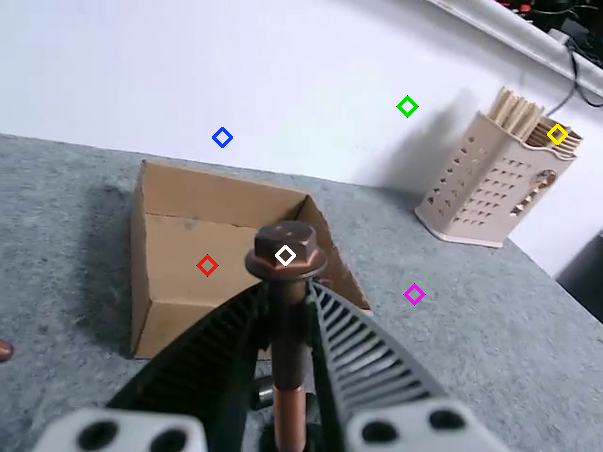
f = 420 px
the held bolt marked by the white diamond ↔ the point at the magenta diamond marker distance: 36 cm
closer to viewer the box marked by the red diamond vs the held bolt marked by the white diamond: The held bolt
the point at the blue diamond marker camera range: 47 cm
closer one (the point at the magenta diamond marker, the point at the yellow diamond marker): The point at the magenta diamond marker
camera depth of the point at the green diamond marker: 55 cm
